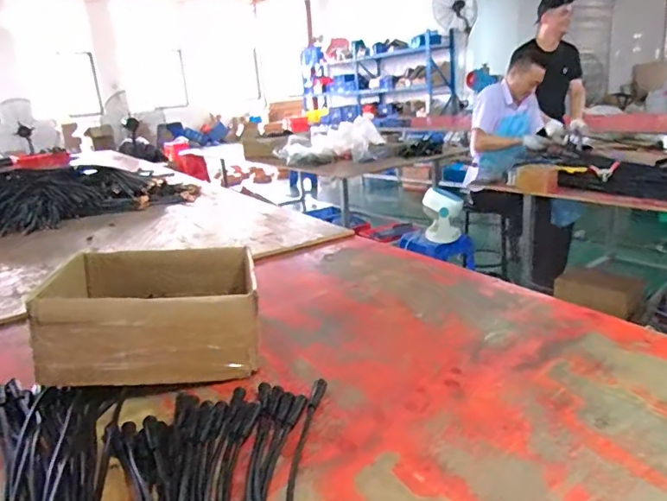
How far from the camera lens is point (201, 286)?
4.412 feet

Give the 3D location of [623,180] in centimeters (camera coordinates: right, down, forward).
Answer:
(139.6, -33.9, 247.6)

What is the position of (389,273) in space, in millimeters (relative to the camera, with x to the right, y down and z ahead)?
(161, 66, 1484)

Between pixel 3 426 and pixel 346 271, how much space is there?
0.946m

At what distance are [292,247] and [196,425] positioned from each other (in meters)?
1.137

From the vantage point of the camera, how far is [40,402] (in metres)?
0.932

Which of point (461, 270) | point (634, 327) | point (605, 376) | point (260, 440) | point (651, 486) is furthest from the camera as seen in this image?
point (461, 270)

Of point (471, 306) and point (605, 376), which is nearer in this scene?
point (605, 376)

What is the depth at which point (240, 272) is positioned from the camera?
133.0 centimetres

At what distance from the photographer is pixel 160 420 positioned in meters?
0.879

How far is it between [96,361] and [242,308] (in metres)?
0.278

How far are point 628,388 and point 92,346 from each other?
939 mm

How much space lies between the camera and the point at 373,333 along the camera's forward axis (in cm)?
117.1

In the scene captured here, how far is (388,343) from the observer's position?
3.660 feet

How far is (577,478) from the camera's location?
688 millimetres

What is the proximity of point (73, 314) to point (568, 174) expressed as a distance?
246.4 centimetres

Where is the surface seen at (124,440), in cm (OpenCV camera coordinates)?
(-33.9, 30.9, 83.4)

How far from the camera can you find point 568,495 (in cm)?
66.4

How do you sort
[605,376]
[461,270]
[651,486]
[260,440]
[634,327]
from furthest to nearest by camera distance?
[461,270], [634,327], [605,376], [260,440], [651,486]

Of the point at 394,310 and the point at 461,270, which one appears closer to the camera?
the point at 394,310

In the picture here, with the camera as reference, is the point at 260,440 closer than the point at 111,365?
Yes

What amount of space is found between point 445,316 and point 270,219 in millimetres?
1349

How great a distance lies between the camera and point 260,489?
72.1 cm
